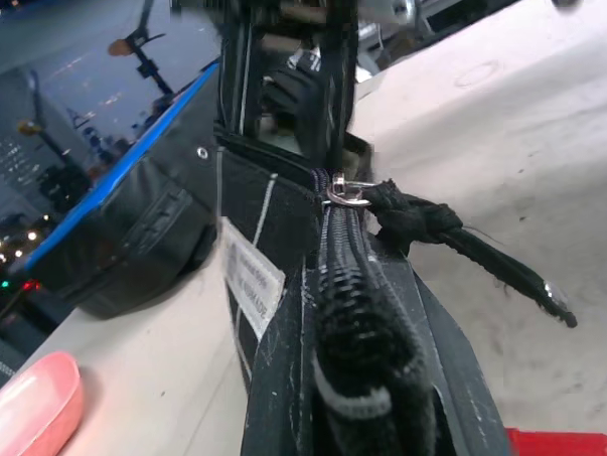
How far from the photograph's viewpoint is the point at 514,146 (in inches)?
10.69

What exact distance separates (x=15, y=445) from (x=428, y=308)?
399mm

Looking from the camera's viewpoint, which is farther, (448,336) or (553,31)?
(553,31)

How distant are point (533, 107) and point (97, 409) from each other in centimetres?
41.5

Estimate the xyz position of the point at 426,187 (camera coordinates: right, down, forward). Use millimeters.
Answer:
(92, -30, 296)

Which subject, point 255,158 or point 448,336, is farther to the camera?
point 255,158

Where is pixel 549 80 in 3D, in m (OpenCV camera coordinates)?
(0.197, -0.119, 0.315)

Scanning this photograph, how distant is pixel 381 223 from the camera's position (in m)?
0.09

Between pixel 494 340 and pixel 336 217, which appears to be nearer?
pixel 336 217

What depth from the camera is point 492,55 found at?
1.424 feet

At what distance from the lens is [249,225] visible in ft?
0.46

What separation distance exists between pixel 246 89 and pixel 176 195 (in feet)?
0.94

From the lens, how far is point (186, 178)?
0.43 meters

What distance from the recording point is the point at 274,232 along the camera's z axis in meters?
0.12

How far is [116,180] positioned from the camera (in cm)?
37.8

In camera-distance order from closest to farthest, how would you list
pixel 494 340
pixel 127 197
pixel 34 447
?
pixel 494 340
pixel 34 447
pixel 127 197

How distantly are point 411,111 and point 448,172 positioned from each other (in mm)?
169

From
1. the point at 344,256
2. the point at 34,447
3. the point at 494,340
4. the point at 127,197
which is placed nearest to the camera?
the point at 344,256

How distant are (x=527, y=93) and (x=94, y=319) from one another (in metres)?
0.53

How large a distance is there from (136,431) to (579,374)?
0.851 ft

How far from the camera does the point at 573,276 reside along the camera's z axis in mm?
168

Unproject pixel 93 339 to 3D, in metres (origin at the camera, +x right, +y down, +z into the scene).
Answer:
(-0.235, 0.125, 0.446)

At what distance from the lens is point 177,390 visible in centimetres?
27.5
